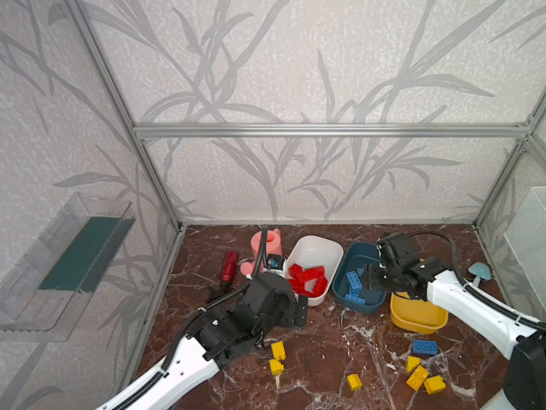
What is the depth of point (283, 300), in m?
0.546
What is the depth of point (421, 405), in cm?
82.1
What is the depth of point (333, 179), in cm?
112.7
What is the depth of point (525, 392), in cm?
45.9
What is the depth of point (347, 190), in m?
1.167
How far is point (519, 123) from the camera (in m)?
0.955
